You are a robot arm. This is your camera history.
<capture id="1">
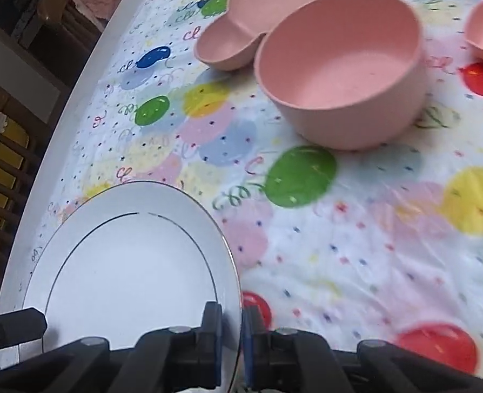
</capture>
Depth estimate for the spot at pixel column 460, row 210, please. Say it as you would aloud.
Eight inches.
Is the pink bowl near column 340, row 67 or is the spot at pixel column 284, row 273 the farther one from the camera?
The pink bowl near column 340, row 67.
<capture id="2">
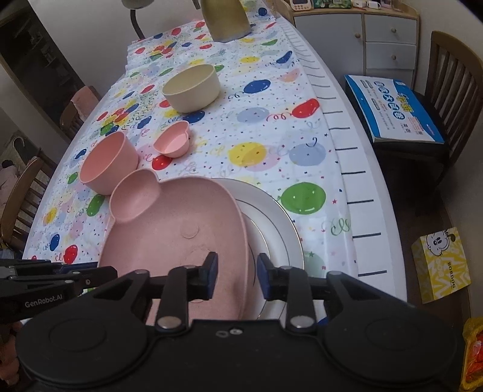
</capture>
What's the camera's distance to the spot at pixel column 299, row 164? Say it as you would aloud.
Ten inches.
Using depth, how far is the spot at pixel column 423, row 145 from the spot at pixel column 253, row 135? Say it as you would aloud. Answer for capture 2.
Twenty-five inches.
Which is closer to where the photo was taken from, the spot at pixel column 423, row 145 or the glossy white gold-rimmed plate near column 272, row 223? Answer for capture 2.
The glossy white gold-rimmed plate near column 272, row 223.
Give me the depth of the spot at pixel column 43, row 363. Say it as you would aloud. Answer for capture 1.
Three inches.
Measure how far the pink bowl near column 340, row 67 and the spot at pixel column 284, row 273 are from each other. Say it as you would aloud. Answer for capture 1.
Six inches.
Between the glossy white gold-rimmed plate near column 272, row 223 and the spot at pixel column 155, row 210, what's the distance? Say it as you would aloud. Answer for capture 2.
Five inches.
